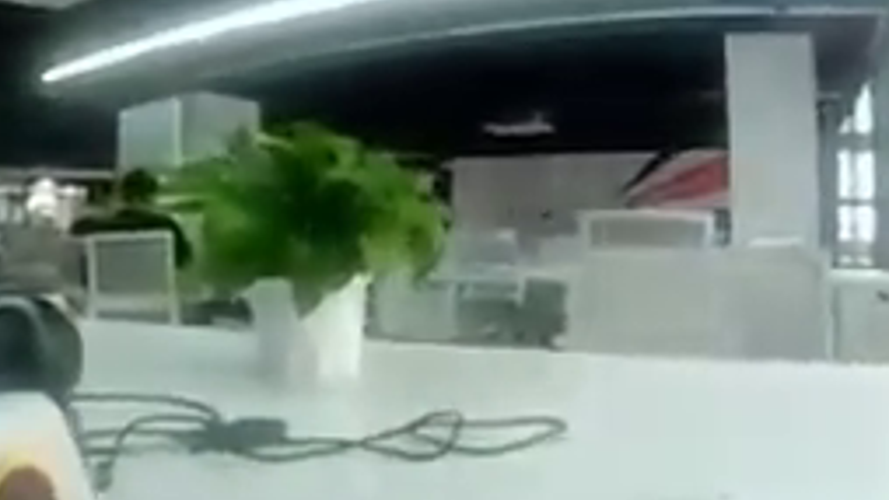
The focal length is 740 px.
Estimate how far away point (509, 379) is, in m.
0.886
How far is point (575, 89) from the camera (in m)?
4.846
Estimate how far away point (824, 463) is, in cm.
51.6
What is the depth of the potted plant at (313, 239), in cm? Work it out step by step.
Physical span ≈ 26.0 cm
Endpoints: (234, 296), (411, 172)
Span in the image = √((411 − 234)² + (296 − 172)²) = 216 px
Distance = focal length × physical span ÷ span in the image = 740 × 26.0 ÷ 216 = 89.1 cm
